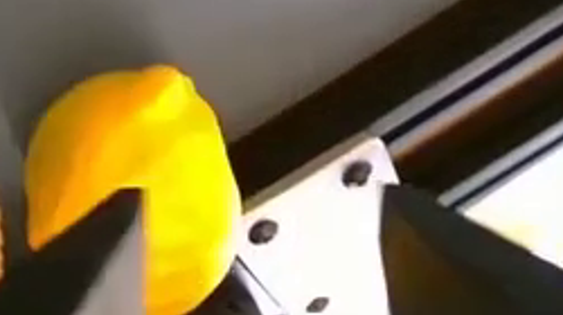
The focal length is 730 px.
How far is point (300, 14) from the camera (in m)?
0.186
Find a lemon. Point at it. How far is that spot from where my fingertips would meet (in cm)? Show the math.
Where the fingertips would meet: at (265, 227), depth: about 10.9 cm
Lemon: at (129, 131), depth: about 14.6 cm
Ahead = object depth - fingertip depth = 14.6 - 10.9 = 3.7 cm
Right of the fingertips: about -2.3 cm
Down from the fingertips: about -1.3 cm
Distance = sqrt(ahead^2 + right^2 + down^2) = sqrt(3.7^2 + (-2.3)^2 + (-1.3)^2) = 4.5 cm
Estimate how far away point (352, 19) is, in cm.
19.3
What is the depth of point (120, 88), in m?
0.156
